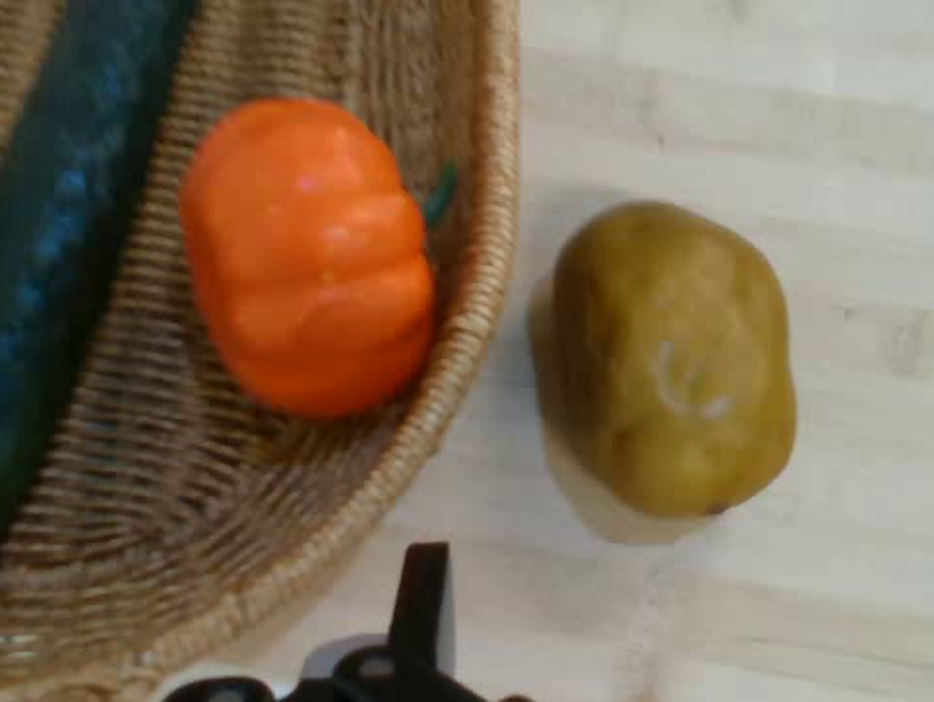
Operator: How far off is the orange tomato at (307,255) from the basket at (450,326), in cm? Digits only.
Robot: 4
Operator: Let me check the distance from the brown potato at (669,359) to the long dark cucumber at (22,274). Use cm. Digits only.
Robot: 17
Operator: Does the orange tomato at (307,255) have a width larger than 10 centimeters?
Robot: no
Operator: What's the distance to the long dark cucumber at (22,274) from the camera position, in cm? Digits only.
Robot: 30
